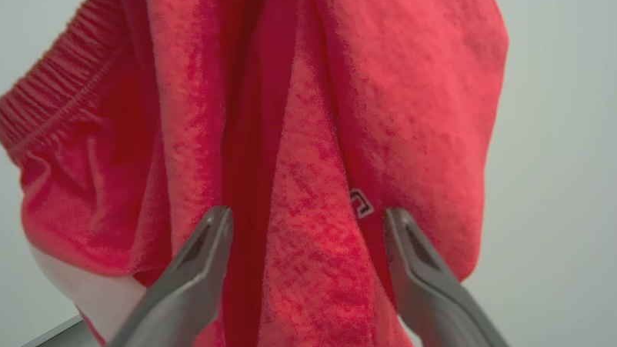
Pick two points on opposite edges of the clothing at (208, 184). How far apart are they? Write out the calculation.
True span ≈ 15.6 cm
Endpoints: (22, 183), (482, 187)
Apparent span = √((482 − 22)² + (187 − 183)²) = 460 px
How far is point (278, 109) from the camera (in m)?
0.116
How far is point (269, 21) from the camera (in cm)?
11.3
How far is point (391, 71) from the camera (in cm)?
10.2
